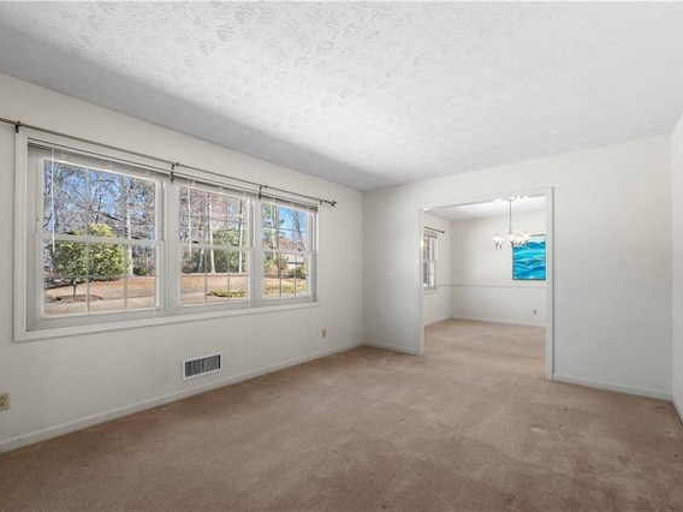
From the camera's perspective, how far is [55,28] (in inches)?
76.4

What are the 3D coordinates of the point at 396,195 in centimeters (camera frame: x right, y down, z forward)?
(85, -93, 518)

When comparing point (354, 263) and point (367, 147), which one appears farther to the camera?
point (354, 263)

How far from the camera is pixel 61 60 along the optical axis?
224cm

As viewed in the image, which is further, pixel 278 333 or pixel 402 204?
pixel 402 204

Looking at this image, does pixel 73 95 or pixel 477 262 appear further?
pixel 477 262

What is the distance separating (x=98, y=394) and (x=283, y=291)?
2096mm

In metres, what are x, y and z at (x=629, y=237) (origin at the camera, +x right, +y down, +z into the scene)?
(2.89, -0.19, 3.28)

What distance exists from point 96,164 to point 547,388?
466cm

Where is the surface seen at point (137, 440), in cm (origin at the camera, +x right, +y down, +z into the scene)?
(-145, 132, 251)

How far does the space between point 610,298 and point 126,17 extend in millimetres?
4500

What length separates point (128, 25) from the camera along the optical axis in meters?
1.89

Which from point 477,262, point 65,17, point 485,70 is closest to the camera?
point 65,17

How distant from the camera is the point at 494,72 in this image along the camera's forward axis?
2.20 m

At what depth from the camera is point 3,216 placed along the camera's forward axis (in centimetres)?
241

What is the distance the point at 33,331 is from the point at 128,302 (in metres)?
0.64

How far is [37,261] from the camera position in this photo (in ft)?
8.46

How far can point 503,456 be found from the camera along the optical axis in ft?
7.21

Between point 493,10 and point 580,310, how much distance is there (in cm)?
318

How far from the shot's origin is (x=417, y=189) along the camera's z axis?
16.2ft

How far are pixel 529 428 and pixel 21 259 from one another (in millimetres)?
3907

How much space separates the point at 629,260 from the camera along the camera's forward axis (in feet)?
10.7

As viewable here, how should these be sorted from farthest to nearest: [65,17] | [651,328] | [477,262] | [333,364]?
[477,262]
[333,364]
[651,328]
[65,17]
